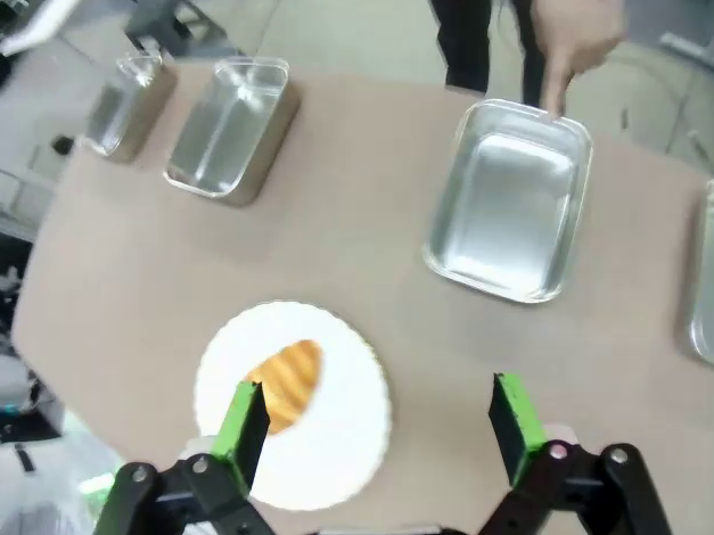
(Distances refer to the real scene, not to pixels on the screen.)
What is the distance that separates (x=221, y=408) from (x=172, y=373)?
91 mm

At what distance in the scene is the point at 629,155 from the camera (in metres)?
0.372

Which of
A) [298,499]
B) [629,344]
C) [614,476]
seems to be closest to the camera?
[614,476]

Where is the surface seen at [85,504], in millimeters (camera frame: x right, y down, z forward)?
(-513, 446, 560)

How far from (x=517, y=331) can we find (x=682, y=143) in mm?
1395

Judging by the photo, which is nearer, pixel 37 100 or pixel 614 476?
pixel 614 476

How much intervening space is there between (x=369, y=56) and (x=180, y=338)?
1518 mm

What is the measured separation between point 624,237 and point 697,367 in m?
0.161

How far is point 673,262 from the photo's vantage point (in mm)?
338

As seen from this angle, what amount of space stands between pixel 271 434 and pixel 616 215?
42.1 centimetres

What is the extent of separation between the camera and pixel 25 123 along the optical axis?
96.54 inches

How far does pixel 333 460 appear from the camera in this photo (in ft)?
1.257

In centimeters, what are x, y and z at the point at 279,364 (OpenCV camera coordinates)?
(-7.6, 9.5, 39.0)

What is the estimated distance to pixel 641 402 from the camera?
0.321 metres

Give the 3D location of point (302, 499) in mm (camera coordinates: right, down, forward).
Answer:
(-57, 241, 379)

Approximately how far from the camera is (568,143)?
0.362 metres

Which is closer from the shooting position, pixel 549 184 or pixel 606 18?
pixel 606 18

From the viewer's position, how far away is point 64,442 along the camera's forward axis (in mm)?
592

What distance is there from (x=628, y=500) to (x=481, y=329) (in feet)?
1.021

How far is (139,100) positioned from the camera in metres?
0.526

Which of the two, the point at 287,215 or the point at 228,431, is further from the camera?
the point at 287,215

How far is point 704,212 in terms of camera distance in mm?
299

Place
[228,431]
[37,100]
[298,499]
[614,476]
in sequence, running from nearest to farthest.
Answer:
[614,476] < [228,431] < [298,499] < [37,100]
